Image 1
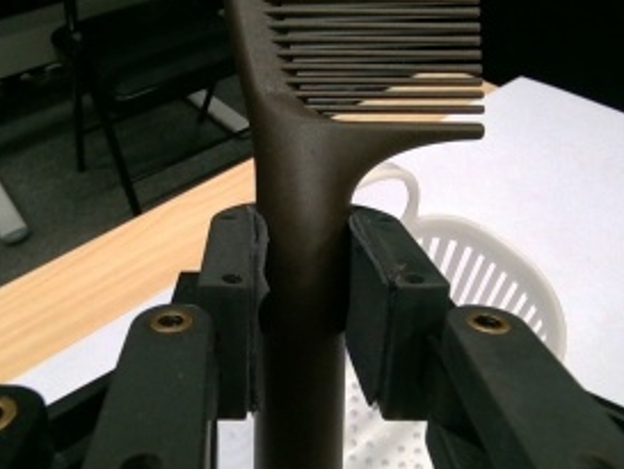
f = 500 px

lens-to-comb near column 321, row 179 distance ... 10.0 centimetres
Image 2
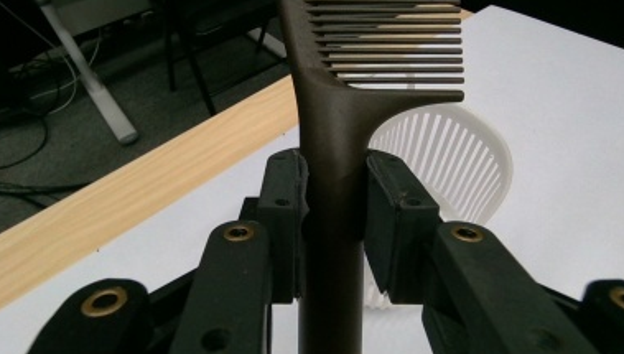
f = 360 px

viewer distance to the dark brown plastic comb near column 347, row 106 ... 9.7 centimetres
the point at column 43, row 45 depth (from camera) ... 132.5 centimetres
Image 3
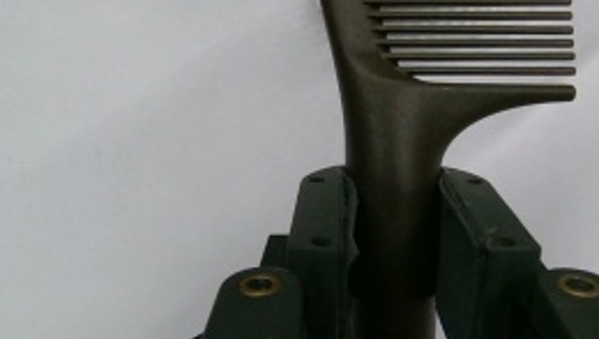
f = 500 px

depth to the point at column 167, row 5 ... 26.9 centimetres
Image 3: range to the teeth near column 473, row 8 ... 9.9 centimetres
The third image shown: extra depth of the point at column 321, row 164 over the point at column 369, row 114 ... 10.7 centimetres
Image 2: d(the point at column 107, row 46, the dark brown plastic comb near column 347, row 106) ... 201.5 centimetres
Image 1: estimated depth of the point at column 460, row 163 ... 44.2 centimetres
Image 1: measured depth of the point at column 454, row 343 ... 7.3 centimetres
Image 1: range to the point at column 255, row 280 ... 8.5 centimetres
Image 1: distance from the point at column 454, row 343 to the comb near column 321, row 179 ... 4.2 centimetres
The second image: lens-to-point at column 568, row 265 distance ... 27.0 centimetres
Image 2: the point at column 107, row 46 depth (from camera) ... 172.6 centimetres
